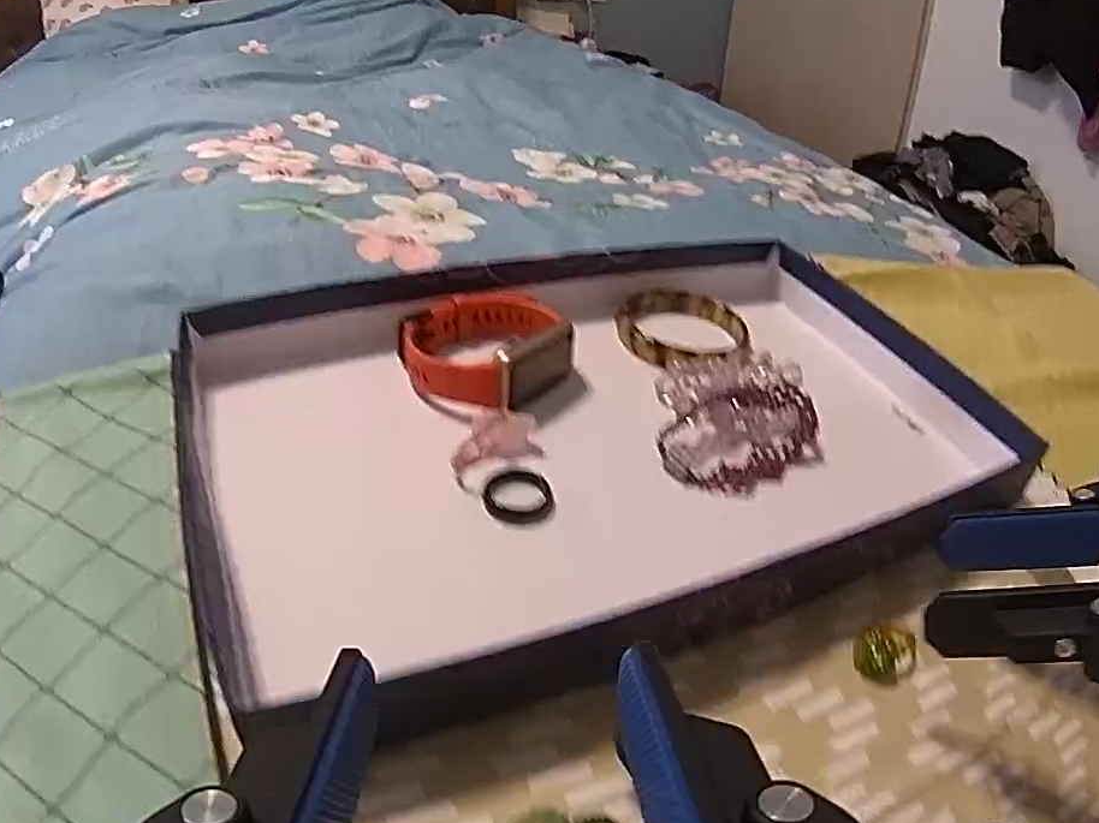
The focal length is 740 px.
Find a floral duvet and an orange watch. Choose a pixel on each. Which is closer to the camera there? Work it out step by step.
Floral duvet: at (162, 161), depth ≈ 62.8 cm
Orange watch: at (536, 356), depth ≈ 26.8 cm
Comparison: 26.8 < 62.8
Closer: orange watch
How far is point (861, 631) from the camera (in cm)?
20.2
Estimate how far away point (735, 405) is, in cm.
27.0
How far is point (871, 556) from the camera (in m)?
0.207
